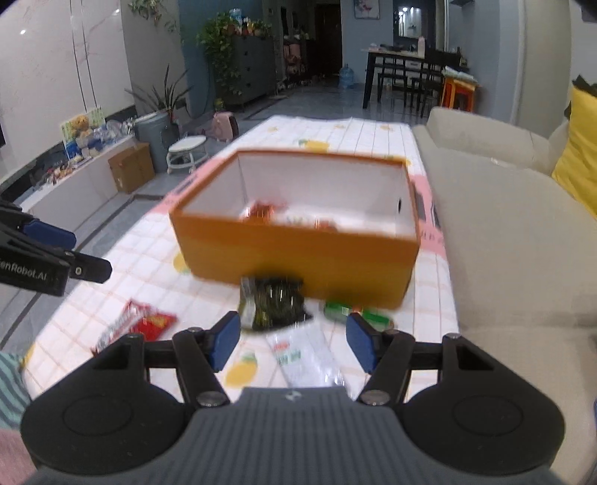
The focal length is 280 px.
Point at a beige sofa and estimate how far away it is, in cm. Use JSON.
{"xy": [514, 231], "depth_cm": 42.7}
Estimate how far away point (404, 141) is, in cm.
78.0
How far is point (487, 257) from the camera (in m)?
0.393
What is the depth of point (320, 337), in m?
0.295
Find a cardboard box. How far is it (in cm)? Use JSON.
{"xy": [130, 172], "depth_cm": 146.1}
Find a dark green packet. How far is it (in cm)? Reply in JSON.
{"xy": [270, 302], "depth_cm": 30.9}
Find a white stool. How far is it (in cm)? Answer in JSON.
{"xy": [186, 150], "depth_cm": 151.6}
